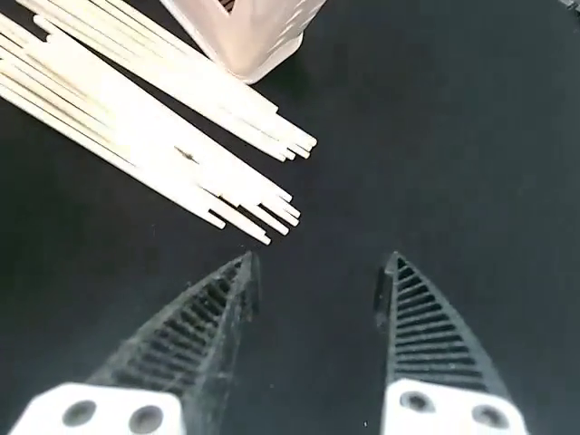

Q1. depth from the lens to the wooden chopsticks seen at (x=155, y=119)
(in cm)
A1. approx. 26.6 centimetres

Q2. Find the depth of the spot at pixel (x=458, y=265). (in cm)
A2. approx. 32.7 centimetres

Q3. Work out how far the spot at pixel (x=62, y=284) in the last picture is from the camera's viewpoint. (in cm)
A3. approx. 24.3 centimetres

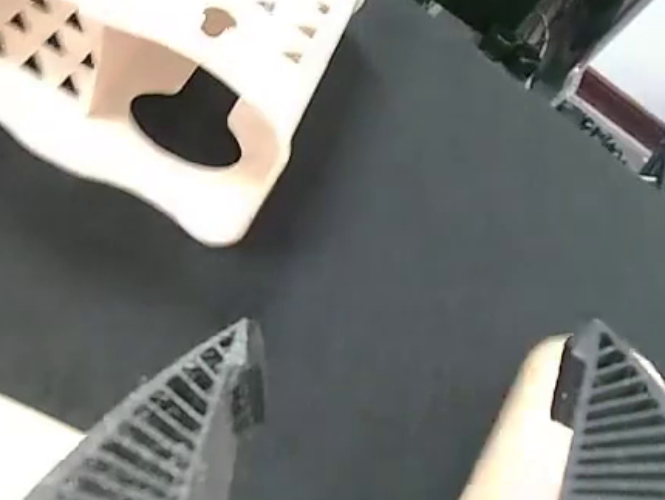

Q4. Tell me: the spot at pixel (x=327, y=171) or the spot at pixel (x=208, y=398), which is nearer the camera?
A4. the spot at pixel (x=208, y=398)

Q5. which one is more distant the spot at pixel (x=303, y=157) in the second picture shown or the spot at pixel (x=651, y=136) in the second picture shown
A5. the spot at pixel (x=651, y=136) in the second picture shown

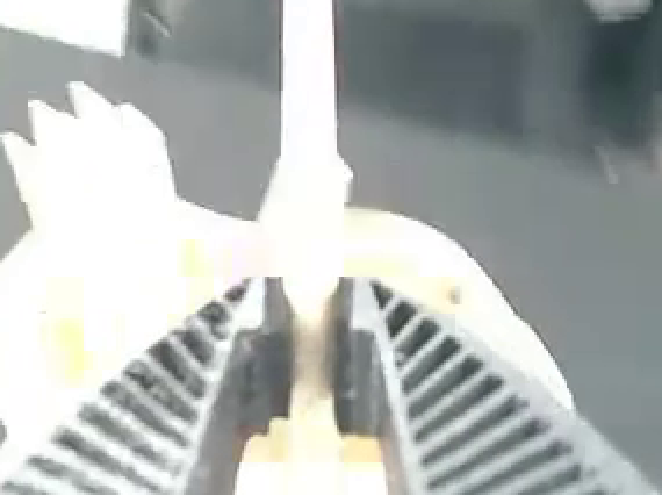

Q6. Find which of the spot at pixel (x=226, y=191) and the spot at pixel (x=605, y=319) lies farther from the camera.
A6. the spot at pixel (x=226, y=191)

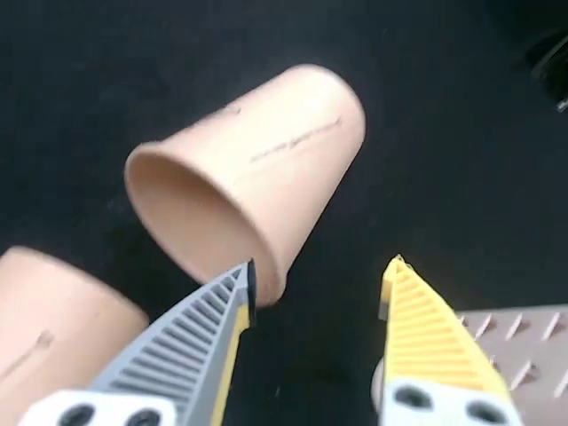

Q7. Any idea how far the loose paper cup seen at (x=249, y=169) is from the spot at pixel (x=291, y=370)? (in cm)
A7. approx. 10.6 centimetres

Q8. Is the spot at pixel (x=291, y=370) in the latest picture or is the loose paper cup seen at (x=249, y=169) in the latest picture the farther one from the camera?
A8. the spot at pixel (x=291, y=370) in the latest picture

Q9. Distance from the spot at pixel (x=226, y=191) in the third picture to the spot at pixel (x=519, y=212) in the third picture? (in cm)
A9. approx. 14.0 centimetres

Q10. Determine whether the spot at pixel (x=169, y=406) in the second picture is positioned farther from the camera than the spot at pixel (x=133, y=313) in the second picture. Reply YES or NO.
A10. NO

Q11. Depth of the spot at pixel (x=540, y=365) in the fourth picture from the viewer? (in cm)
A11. approx. 14.3 centimetres

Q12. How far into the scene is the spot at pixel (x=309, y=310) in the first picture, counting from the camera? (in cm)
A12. approx. 28.7 centimetres

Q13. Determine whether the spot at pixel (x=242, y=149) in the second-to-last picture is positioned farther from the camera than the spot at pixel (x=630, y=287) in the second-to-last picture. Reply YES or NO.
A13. YES

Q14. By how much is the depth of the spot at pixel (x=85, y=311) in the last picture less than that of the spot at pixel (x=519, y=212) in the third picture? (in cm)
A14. 36.6 centimetres

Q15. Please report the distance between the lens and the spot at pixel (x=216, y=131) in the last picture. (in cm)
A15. approx. 13.4 centimetres

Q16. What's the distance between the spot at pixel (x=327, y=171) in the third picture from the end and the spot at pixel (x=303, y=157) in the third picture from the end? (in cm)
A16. approx. 1.2 centimetres

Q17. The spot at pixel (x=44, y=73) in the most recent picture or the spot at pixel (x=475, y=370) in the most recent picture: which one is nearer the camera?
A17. the spot at pixel (x=475, y=370) in the most recent picture

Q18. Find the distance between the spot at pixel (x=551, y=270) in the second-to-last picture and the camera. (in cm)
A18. approx. 45.8 centimetres

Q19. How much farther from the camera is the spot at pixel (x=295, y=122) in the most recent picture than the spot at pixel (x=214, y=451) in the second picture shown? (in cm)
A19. 4.2 centimetres

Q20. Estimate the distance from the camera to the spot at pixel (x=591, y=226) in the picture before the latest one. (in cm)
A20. approx. 47.0 centimetres

